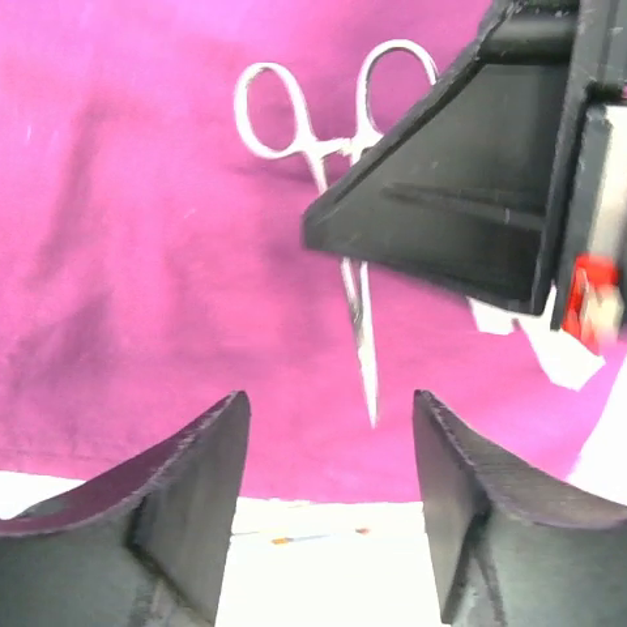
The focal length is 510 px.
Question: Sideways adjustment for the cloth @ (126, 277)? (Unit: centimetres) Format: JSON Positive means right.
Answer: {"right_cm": -8.0}

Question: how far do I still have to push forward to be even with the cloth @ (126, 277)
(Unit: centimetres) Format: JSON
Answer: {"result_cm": 6.0}

